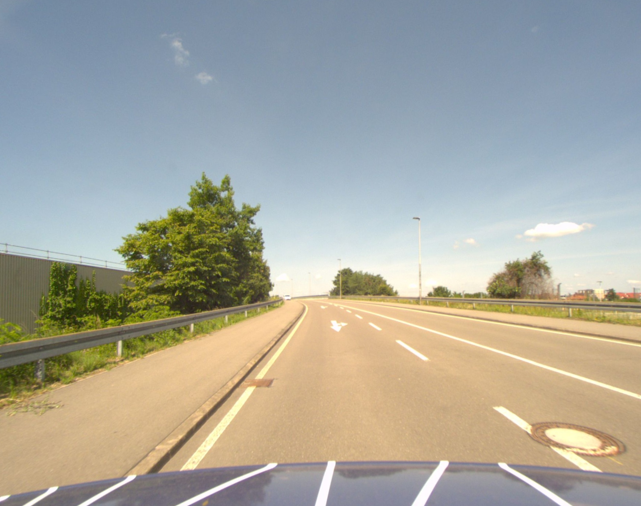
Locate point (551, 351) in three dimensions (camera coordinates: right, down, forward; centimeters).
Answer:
(584, 247, 794)

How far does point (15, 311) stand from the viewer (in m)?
25.2

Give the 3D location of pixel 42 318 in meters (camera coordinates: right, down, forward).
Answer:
(-22.16, 5.32, 27.00)

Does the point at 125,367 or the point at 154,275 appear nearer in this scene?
the point at 125,367

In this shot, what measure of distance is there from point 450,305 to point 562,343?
17.1m

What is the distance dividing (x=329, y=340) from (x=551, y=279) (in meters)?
18.3

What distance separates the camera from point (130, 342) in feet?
23.8

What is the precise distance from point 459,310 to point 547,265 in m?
6.55

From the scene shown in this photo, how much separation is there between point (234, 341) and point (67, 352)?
5.40 m

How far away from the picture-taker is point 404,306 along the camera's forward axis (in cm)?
2945

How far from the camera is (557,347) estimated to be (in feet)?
27.6

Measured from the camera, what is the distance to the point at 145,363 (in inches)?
291

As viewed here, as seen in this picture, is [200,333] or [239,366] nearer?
[239,366]

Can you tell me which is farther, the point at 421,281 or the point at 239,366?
the point at 421,281

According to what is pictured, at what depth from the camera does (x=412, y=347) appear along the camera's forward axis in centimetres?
923

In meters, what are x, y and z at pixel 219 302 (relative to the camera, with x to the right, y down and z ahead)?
(-5.82, 2.94, 19.27)

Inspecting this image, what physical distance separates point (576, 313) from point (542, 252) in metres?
9.20

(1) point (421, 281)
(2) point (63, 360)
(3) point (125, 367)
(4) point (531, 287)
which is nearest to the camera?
(2) point (63, 360)

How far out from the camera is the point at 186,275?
16.6 m

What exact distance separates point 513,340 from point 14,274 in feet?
107

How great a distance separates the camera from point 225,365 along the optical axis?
724cm

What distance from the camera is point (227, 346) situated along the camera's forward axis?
9.62m

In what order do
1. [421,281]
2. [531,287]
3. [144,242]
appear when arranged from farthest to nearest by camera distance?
1. [421,281]
2. [531,287]
3. [144,242]
